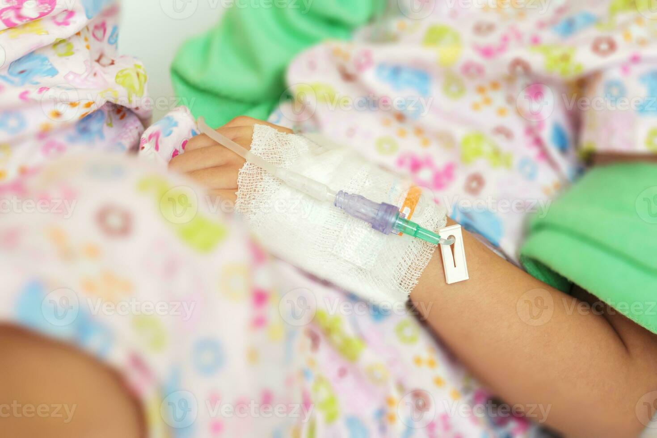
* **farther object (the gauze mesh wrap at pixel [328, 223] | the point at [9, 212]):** the gauze mesh wrap at pixel [328, 223]
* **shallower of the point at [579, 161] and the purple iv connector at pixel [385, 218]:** the purple iv connector at pixel [385, 218]
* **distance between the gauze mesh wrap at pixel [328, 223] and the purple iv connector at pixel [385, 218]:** 2.8 cm
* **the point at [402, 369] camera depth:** 30.4 cm
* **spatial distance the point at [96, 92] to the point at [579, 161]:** 26.8 cm
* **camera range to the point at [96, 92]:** 30.0 cm
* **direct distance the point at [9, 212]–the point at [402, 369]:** 20.0 cm
